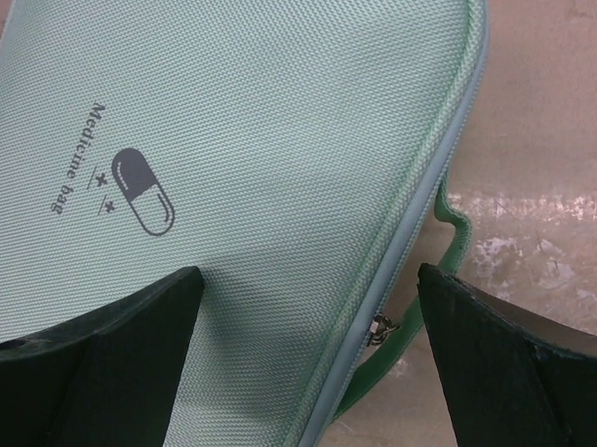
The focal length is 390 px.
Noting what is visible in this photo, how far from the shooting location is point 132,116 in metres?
0.16

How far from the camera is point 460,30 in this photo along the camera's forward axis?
12.0cm

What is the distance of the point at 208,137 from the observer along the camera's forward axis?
0.15m

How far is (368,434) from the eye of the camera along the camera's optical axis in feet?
0.70

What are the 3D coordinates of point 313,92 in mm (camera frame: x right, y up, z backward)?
(5, 46, -135)

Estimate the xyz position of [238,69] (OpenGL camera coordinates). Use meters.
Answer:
(-0.022, 0.058, -0.145)

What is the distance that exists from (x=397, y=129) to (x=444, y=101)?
0.02m

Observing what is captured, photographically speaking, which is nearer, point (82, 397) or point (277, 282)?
point (82, 397)

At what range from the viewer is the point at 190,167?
5.88 inches

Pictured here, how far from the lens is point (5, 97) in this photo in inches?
7.42

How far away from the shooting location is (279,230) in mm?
136

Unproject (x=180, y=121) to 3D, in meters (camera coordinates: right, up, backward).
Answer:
(-0.046, 0.040, -0.152)

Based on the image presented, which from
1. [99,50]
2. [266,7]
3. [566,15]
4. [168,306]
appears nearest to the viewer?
[168,306]

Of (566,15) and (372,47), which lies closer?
(372,47)

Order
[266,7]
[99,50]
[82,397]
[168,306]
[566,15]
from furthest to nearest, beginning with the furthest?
[566,15] > [99,50] > [266,7] > [168,306] > [82,397]

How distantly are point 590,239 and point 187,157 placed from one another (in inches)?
7.53

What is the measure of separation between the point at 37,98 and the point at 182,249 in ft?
0.35

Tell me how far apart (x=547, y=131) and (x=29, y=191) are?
0.25m

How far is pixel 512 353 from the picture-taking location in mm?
78

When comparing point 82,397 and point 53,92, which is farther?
point 53,92

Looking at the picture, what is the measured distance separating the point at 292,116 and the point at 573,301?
163 millimetres

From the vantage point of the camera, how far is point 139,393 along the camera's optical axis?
3.93 inches

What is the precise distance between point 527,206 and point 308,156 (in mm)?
128
